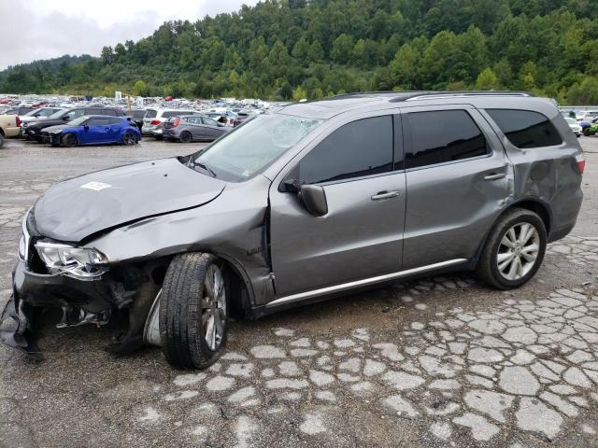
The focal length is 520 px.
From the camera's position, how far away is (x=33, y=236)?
3098mm

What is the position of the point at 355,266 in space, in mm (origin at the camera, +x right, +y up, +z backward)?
(401, -302, -3721)

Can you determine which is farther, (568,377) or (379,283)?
(379,283)

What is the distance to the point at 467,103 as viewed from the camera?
4312 mm

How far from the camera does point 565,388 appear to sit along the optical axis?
306 centimetres

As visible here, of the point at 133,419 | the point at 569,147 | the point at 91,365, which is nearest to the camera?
the point at 133,419

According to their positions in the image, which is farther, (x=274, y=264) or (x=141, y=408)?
(x=274, y=264)

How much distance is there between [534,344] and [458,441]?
134 cm

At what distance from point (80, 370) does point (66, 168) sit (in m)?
10.8

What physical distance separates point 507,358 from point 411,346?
61 cm

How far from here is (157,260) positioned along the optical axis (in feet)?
10.2

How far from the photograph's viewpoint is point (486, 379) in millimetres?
3145

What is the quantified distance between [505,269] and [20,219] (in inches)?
232

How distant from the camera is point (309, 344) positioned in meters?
3.54

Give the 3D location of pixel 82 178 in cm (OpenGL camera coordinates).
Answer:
(-160, 34, -388)

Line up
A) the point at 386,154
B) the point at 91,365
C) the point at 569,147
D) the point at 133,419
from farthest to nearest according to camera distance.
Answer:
the point at 569,147 → the point at 386,154 → the point at 91,365 → the point at 133,419

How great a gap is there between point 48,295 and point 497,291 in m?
3.53

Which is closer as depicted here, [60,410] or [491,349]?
[60,410]

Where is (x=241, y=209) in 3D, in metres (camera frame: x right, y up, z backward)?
(-0.36, 0.09, -3.29)

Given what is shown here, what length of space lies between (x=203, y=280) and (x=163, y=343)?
16.6 inches

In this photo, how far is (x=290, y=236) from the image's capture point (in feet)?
11.2

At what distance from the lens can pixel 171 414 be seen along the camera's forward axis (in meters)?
2.75

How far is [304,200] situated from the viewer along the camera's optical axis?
335cm
